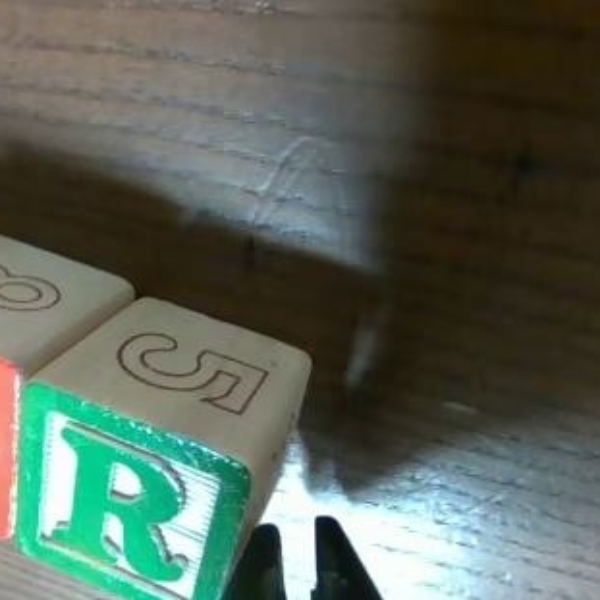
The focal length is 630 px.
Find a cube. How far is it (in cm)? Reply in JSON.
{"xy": [163, 404], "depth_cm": 7.6}
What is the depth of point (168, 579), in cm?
8.1
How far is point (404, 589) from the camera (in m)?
0.11
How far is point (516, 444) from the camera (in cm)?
9.3
